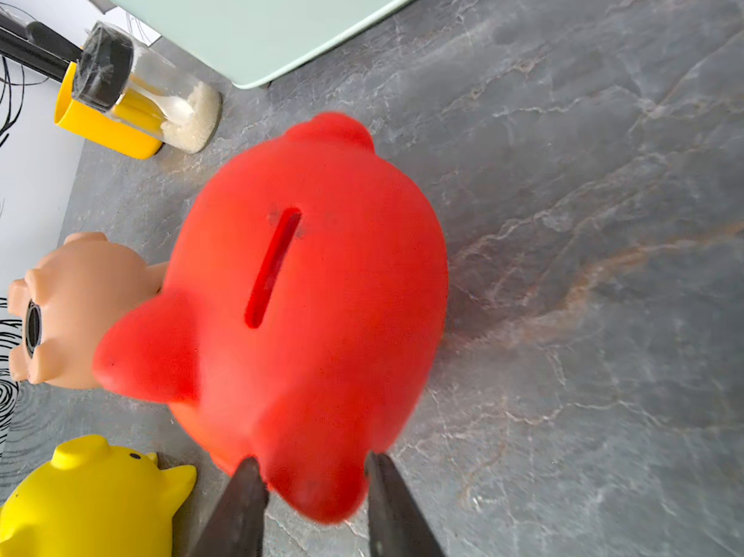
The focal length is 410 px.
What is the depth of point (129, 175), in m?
0.52
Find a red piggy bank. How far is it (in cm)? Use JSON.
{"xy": [283, 341], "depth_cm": 9.9}
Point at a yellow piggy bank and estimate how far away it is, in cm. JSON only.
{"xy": [74, 542], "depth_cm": 21.6}
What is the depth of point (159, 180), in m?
0.45
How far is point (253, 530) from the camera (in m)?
0.08
